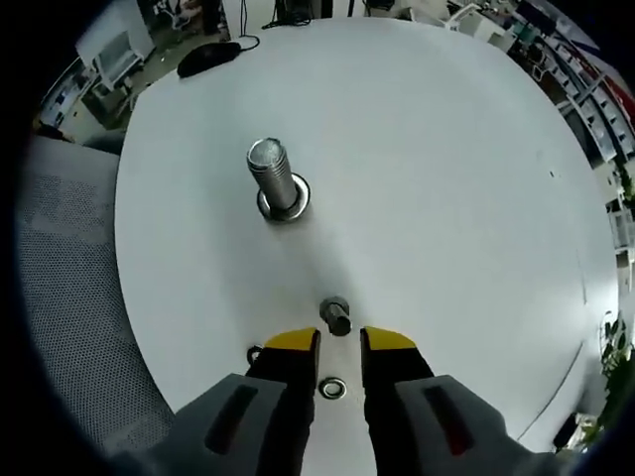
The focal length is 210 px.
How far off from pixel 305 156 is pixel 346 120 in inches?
2.33

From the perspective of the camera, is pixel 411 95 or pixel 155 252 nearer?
pixel 155 252

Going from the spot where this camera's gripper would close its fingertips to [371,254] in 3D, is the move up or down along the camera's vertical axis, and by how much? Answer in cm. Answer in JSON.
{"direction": "up", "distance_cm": 4.2}

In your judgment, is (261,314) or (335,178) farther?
(335,178)

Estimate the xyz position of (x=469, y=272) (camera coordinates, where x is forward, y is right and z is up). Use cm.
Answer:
(15.4, 12.4, -3.1)

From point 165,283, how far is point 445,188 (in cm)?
27.0

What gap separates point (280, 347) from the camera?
8.5 centimetres

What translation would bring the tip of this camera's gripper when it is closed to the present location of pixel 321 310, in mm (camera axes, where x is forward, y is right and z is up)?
(16, -17, 2)

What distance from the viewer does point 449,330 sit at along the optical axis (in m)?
0.142

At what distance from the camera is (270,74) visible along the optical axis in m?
0.198

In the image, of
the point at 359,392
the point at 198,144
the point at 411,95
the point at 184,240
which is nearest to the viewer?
the point at 359,392

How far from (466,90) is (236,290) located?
15.86 inches

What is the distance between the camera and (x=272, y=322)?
14.0cm

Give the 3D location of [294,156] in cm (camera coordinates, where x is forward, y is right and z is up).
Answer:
(17.0, -3.1, 7.0)

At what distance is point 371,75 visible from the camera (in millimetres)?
203

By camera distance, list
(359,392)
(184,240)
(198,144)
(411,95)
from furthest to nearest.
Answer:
(411,95)
(198,144)
(184,240)
(359,392)

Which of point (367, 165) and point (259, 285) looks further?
point (367, 165)

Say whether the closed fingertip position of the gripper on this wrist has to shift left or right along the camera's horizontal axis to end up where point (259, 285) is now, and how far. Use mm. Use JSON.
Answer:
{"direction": "left", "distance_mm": 63}

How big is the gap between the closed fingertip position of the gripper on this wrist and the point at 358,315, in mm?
19

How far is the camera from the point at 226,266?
14.7 centimetres

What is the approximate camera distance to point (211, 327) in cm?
13.5

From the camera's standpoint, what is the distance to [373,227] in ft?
0.520

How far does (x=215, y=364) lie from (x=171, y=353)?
0.167ft

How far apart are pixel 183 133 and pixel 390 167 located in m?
0.230

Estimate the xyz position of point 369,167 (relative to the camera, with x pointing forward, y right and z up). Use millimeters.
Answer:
(170, 34, 60)

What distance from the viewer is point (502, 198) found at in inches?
6.80

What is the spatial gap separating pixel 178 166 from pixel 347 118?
7.11 inches
